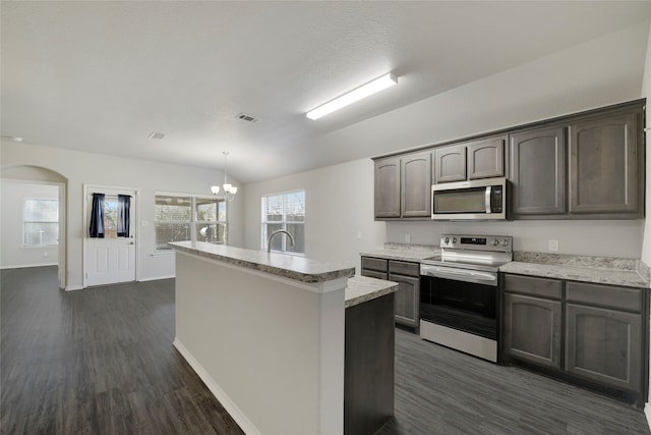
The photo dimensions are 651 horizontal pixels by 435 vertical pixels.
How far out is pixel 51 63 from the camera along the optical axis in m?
2.44

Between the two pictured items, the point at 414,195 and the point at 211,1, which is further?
the point at 414,195

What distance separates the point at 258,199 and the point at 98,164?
3.46m

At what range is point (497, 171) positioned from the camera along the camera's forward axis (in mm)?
2920

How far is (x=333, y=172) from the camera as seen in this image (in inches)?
204

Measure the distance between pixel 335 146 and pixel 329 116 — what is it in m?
0.96

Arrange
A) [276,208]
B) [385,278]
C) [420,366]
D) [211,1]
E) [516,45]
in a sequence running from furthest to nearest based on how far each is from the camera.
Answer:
[276,208], [385,278], [420,366], [516,45], [211,1]

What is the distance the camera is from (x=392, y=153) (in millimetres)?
3896

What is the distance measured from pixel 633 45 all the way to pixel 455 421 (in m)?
3.03

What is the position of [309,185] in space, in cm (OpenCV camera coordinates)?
(-33, -67, 572)

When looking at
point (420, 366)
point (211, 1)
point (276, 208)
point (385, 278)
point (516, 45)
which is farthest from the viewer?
point (276, 208)

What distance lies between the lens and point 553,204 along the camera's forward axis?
259 cm

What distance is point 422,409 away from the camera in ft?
6.59

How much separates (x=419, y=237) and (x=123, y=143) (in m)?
5.45

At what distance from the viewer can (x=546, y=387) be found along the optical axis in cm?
225

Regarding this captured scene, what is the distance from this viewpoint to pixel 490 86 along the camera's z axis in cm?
268

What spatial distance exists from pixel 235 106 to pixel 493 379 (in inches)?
155

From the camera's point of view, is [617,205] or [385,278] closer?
[617,205]

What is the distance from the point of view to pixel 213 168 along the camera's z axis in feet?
23.7

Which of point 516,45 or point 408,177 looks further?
point 408,177

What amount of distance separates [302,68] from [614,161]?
282cm

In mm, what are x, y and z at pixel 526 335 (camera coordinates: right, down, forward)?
(1845, 1083, 2482)

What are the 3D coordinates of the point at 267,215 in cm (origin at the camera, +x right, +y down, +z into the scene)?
(-156, -5, 721)
